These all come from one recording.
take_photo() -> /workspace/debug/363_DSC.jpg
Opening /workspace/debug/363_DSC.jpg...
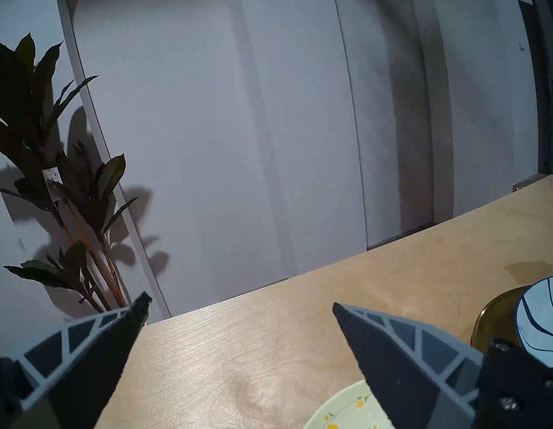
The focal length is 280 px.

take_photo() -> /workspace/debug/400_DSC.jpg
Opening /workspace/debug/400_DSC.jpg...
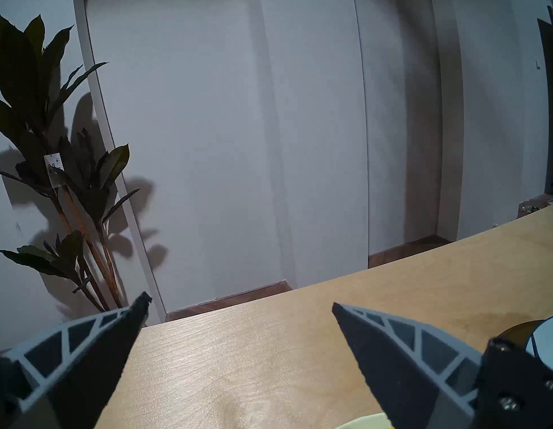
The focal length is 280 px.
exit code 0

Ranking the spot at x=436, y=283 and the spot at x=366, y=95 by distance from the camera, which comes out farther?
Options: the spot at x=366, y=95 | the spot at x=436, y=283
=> the spot at x=366, y=95
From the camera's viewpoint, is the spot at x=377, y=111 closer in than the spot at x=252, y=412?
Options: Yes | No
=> No
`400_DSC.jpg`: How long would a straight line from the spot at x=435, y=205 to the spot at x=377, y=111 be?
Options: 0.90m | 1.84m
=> 0.90m
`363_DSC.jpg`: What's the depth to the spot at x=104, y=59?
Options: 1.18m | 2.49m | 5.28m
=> 1.18m
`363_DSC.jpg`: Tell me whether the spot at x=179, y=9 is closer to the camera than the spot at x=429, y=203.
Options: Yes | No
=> Yes
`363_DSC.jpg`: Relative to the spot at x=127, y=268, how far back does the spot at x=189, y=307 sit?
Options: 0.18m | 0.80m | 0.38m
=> 0.38m
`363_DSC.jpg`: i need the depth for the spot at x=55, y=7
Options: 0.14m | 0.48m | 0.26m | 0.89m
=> 0.89m
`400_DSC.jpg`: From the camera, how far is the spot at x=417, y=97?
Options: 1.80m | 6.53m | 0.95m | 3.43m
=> 1.80m
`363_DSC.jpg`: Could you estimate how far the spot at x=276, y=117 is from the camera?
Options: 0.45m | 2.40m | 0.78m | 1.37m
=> 1.37m
